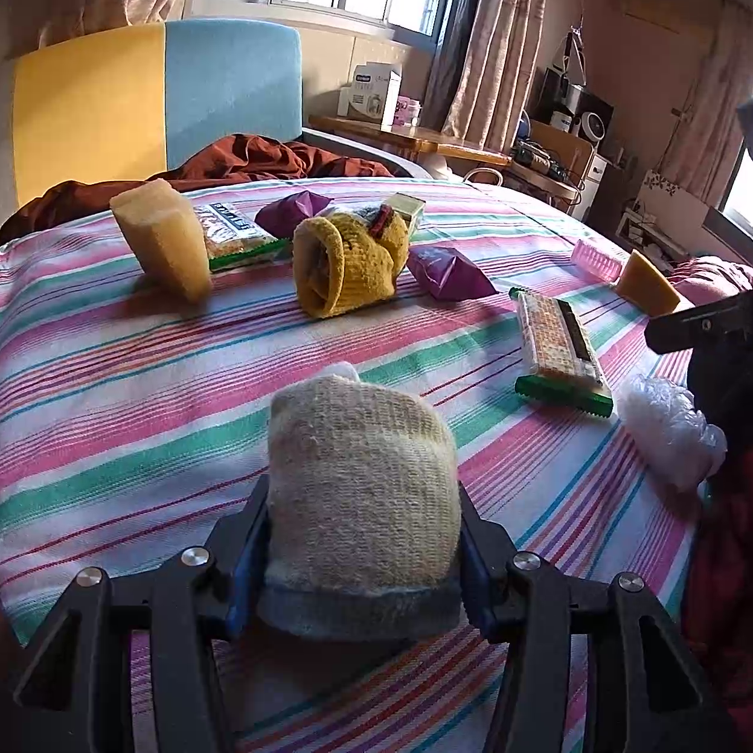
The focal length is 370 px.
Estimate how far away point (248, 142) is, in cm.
49.3
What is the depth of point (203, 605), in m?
0.061
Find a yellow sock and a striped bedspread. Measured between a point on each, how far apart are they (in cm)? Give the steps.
Yellow sock: pixel (349, 264), depth ≈ 18.7 cm
Striped bedspread: pixel (119, 391), depth ≈ 14.4 cm
Offset in the image plane ≈ 12.3 cm
Depth offset = 18.7 - 14.4 = 4.3 cm
Total distance = √(offset in the image plane² + depth offset²) = √(12.3² + 4.3²) = 13.0 cm
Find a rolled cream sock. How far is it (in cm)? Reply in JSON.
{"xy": [361, 500], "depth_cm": 8.4}
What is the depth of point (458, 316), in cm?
23.3
